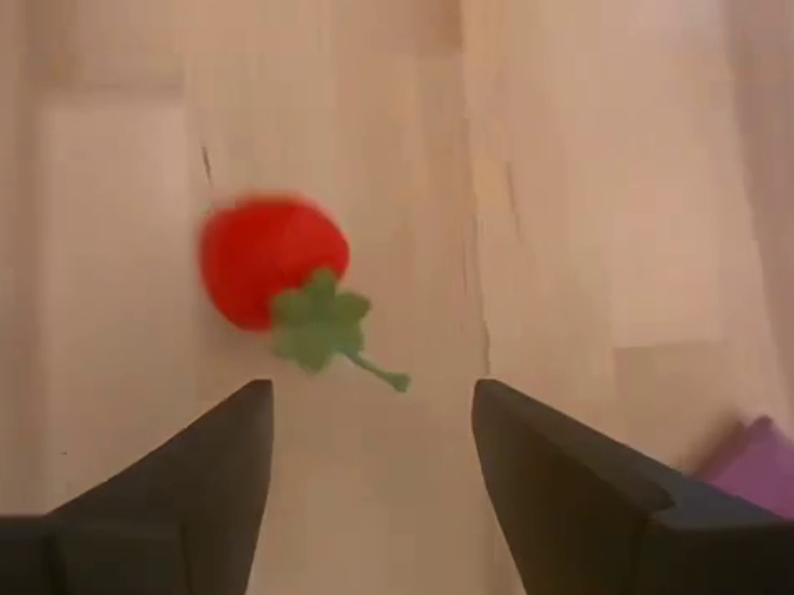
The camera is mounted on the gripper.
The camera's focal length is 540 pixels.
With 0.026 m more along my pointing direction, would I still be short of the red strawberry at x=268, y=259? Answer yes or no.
yes
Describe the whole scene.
Two dark gripper fingers reach in from the bottom of the view over a light wooden surface. A red strawberry with a green cap and stem lies just beyond them, left of center. Part of a purple object is visible at the lower right edge.
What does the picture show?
A red toy strawberry with a green leafy top lies on a wooden surface in front of two dark gripper fingers.
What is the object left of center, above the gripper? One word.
Strawberry
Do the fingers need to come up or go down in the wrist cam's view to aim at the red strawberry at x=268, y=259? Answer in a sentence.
To line up on the red strawberry at x=268, y=259, the camera view shows the gripper should go up.
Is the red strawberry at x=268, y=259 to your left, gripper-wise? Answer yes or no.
yes
